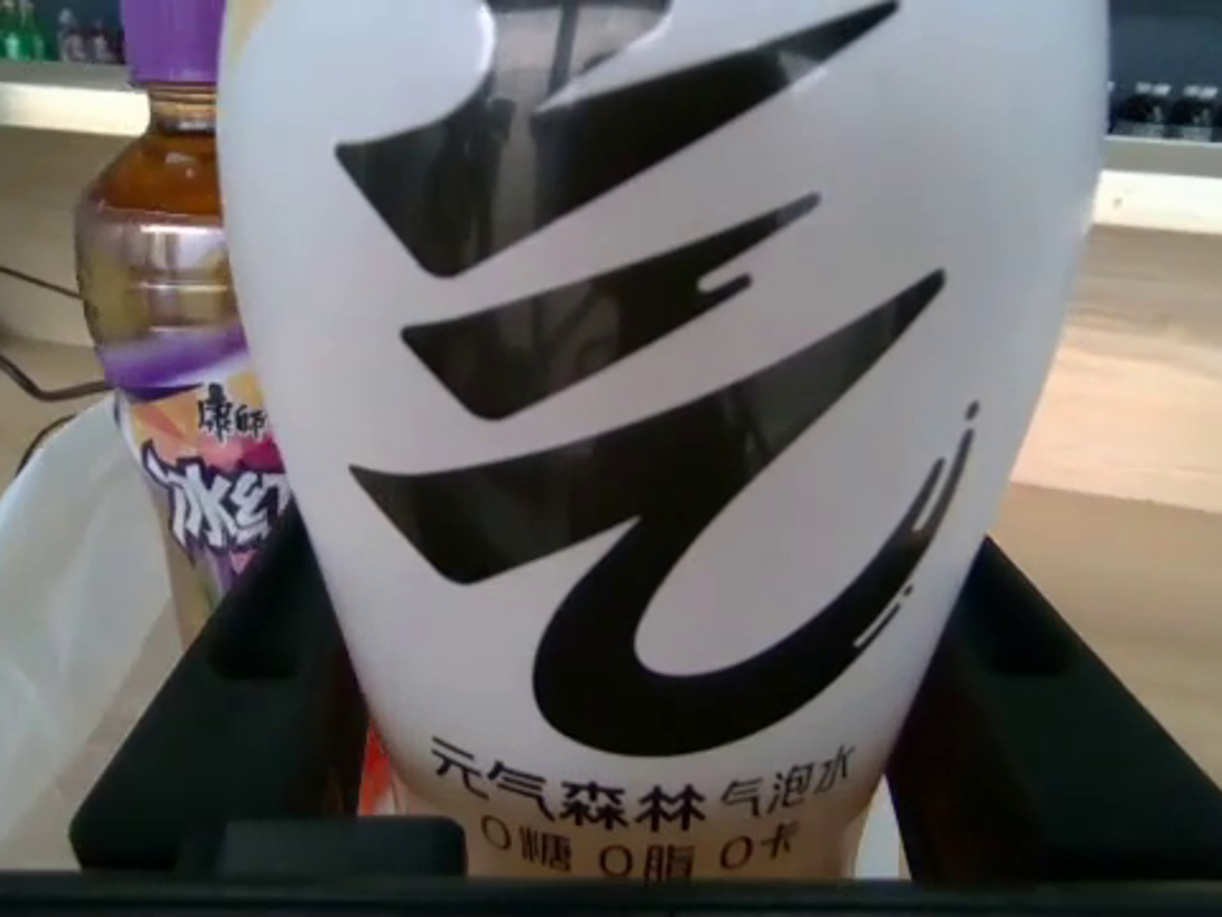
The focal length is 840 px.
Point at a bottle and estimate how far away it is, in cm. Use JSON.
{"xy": [650, 393], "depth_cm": 5.5}
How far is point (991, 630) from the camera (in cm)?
8.8
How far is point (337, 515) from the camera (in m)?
0.070
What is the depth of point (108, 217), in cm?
15.7
